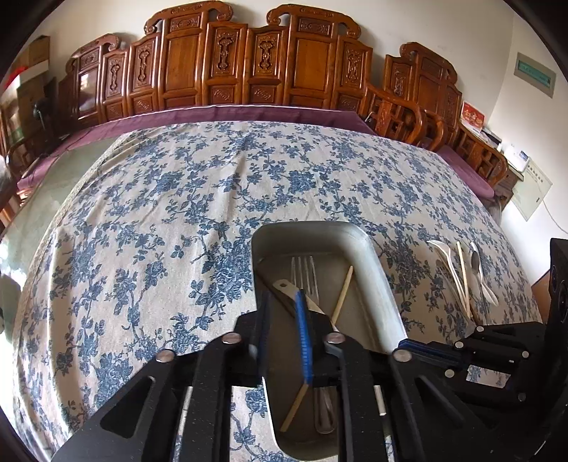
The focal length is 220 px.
[request] Estimate the distance between the camera and point (341, 200). Reply in plain English.
[reply] Somewhere near 0.340m.
[request] camera to point (135, 355) distance pls
Reply in plain English.
[reply] Around 0.159m.
[request] Report the depth value at point (169, 310). Reply in plain English.
[reply] About 0.197m.
